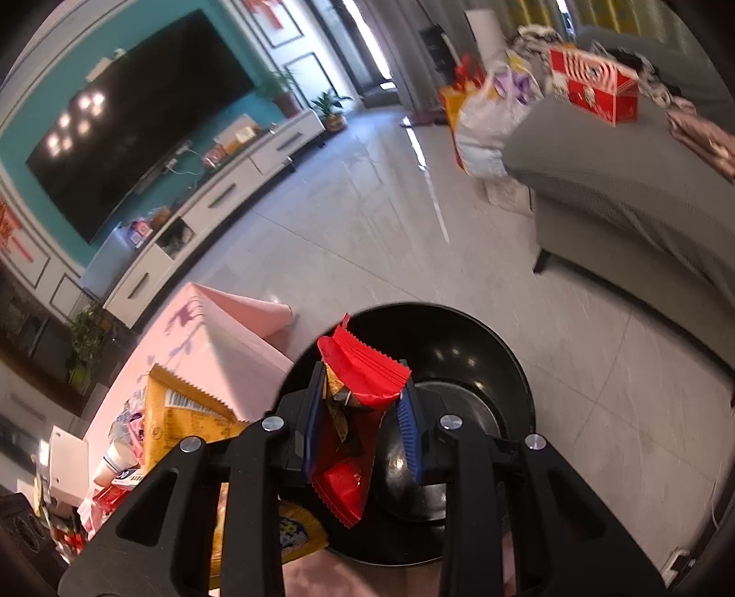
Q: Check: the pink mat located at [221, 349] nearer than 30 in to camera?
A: yes
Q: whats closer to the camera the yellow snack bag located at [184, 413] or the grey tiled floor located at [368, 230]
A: the yellow snack bag
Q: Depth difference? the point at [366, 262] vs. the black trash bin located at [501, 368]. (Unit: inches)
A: My estimate is 30.1 in.
